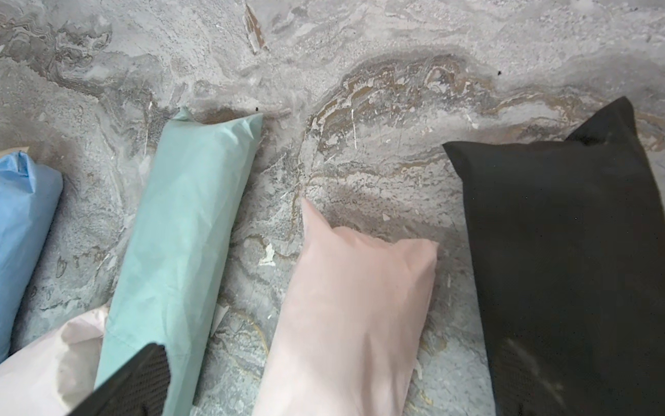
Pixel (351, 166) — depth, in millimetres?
219

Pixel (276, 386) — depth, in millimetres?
166

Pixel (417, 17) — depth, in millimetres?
221

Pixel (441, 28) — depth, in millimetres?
213

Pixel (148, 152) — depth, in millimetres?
292

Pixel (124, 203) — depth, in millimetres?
290

